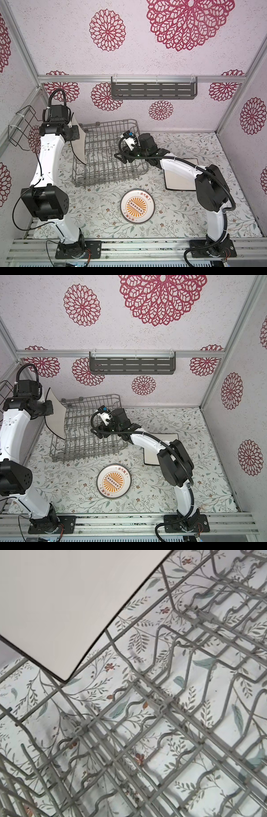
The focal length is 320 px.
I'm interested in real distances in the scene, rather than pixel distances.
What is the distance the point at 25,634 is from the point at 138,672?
0.534ft

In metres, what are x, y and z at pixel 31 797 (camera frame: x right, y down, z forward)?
(-0.109, 0.115, 0.356)

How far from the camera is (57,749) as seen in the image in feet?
1.210

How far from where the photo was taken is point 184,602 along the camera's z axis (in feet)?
1.473

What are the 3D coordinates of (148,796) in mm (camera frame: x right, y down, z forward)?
(16, 101, 308)

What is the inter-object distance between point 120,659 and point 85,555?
18.1cm

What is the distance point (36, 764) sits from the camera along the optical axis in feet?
1.240

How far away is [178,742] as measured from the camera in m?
0.329

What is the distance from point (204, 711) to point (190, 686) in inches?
1.46

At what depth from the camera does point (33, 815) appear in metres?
0.343

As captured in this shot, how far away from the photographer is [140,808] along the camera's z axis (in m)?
0.297

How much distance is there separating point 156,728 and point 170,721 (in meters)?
0.021

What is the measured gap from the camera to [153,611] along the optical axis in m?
0.460

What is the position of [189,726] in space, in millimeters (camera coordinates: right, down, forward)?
(61, 42, 335)

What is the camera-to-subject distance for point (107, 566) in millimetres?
273

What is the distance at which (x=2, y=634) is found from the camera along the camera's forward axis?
0.252 meters

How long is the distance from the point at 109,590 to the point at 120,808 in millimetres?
194
